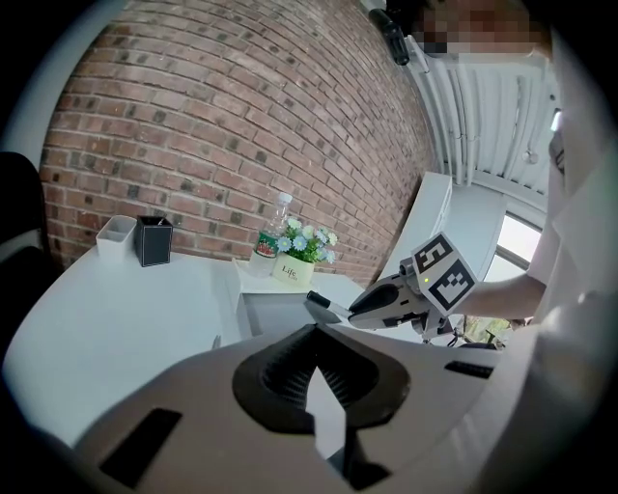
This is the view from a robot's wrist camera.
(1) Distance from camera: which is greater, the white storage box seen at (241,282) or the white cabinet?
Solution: The more distant is the white cabinet.
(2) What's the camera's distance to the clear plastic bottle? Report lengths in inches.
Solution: Maybe 14.2 inches.
